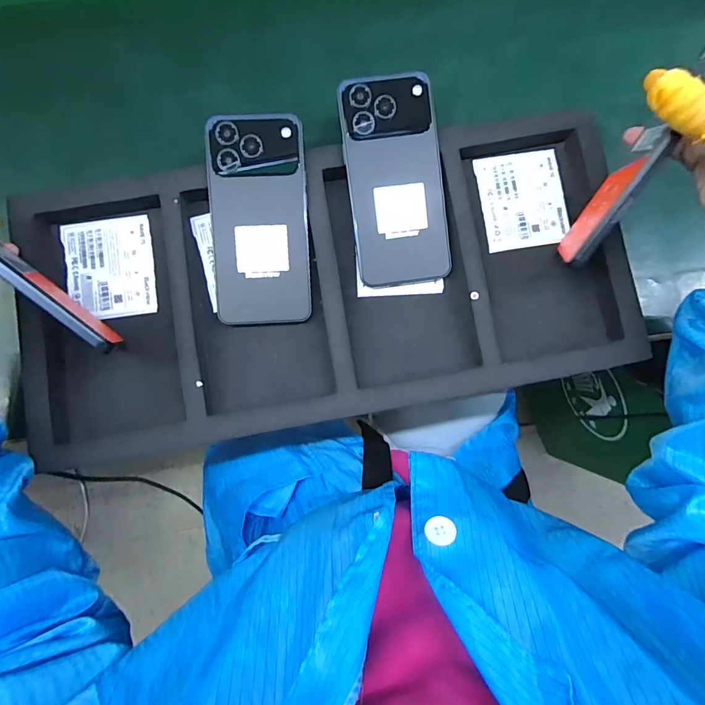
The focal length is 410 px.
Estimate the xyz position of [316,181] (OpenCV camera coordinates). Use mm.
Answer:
(-29, -139, 332)

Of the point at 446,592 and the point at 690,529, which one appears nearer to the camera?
the point at 446,592

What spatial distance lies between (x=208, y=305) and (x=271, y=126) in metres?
0.149

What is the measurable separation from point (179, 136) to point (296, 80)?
4.84 inches

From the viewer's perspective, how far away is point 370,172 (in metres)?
0.330

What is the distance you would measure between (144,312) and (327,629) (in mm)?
272

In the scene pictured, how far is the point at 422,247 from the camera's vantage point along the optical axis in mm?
341

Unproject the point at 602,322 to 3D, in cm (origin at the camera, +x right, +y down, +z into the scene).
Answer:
(21.0, -2.6, 34.6)

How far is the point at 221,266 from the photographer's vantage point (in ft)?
1.084

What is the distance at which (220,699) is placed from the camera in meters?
0.197

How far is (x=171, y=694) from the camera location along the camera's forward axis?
0.218 metres

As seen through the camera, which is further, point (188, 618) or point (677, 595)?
point (188, 618)

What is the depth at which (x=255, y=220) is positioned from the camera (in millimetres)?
330

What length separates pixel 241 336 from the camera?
0.334 metres

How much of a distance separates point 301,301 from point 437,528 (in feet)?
0.640

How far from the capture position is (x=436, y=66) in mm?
376

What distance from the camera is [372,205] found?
333 millimetres

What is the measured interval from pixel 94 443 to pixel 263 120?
0.286m

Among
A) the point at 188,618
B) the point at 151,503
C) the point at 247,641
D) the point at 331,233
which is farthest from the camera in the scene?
the point at 151,503

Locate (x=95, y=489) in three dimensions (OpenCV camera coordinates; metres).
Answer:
(-0.626, 0.332, 1.003)

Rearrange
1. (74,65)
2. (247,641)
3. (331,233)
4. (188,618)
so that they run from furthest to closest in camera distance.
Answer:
(74,65)
(331,233)
(188,618)
(247,641)

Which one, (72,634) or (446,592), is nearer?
(446,592)

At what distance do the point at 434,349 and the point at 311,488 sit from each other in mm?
208
